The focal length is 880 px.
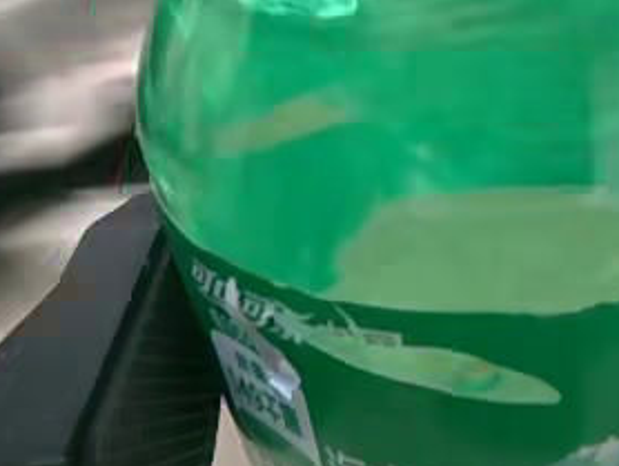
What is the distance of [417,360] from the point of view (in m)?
0.059

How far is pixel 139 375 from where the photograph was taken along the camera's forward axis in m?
0.068

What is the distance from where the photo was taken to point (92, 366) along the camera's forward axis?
0.218ft

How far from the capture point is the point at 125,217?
0.079 m

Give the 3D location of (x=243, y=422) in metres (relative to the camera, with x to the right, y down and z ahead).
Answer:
(-0.005, 0.016, 0.075)

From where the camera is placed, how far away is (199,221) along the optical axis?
2.49 inches

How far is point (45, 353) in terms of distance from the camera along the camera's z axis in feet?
0.224

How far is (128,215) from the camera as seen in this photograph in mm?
79

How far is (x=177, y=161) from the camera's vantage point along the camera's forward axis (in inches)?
2.52

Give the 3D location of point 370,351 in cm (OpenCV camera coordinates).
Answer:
(0.4, 0.8, 6.0)

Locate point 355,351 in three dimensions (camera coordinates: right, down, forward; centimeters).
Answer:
(0.3, 0.8, 6.0)

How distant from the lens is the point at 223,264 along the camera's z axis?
0.063 metres
